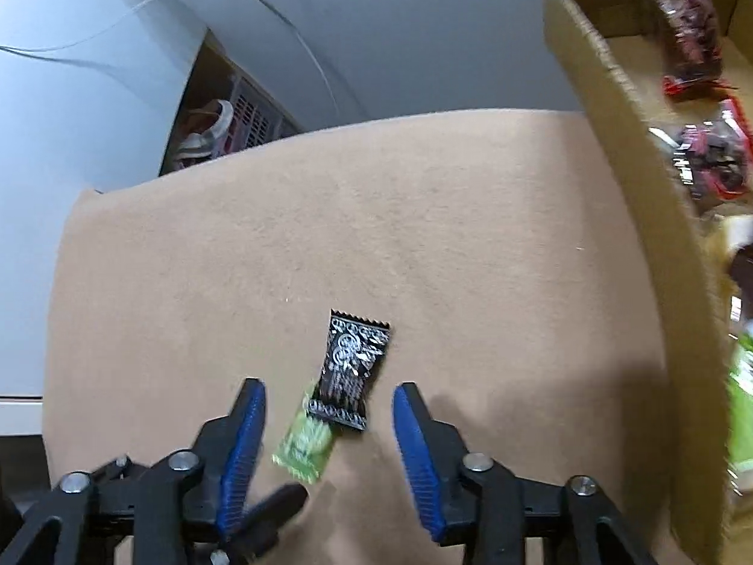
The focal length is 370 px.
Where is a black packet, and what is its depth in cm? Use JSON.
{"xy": [354, 373], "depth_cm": 15.8}
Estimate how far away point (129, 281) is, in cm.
25.3
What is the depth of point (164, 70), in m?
0.449
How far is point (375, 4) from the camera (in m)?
0.435
